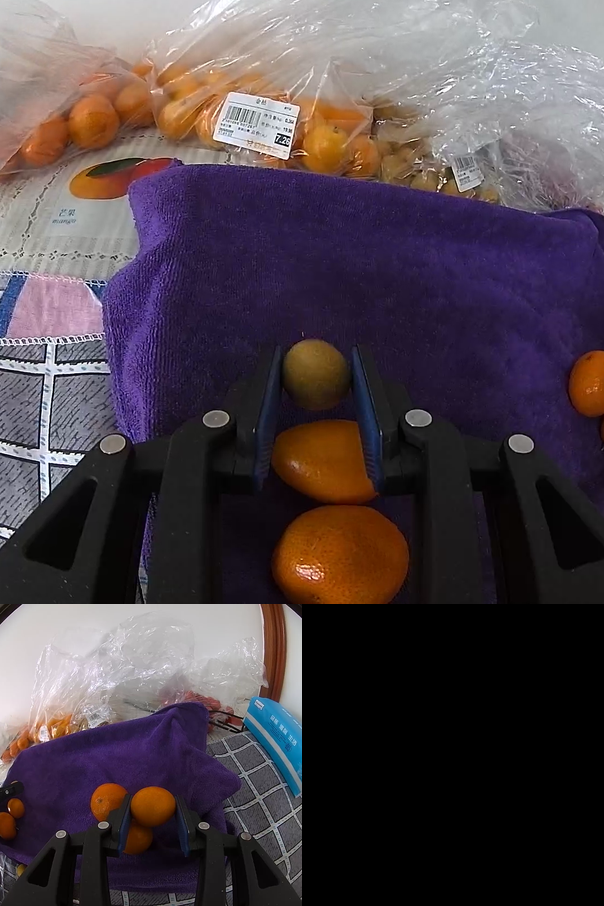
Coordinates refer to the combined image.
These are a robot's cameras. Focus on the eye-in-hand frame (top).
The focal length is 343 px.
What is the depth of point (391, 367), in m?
0.150
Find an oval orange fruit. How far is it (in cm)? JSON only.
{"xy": [322, 459], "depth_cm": 9.6}
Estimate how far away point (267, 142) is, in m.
0.211
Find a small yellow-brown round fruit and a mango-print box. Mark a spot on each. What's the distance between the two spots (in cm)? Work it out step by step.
Small yellow-brown round fruit: at (316, 374), depth ≈ 10.2 cm
Mango-print box: at (60, 209), depth ≈ 16.1 cm
Difference across the image ≈ 16.6 cm
Depth difference = 16.1 - 10.2 = 5.9 cm
Straight-line distance = √(difference across the image² + depth difference²) = √(16.6² + 5.9²) = 17.6 cm
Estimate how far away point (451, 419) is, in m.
0.140
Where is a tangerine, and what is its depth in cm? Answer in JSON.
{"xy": [342, 554], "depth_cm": 6.9}
